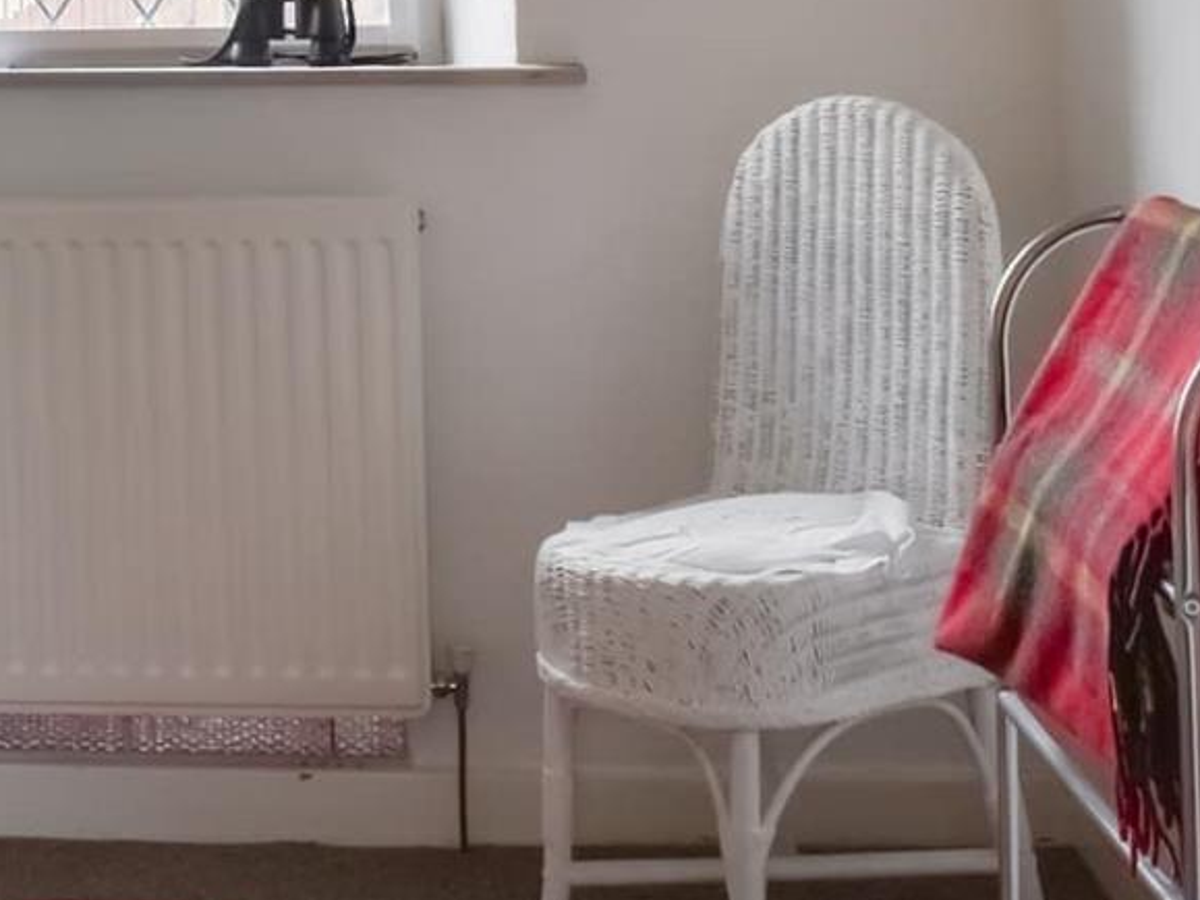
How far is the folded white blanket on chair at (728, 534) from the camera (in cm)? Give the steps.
Edge pixels: (550, 536), (915, 534)
Physical size ~ 33.7 cm
Size in pixels = sqrt((915 - 550)**2 + (536 - 534)**2) = 365 px
Focal length ~ 1810 px
Depth = focal length * physical size / size in pixels = 1810 * 33.7 / 365 = 167.1 cm
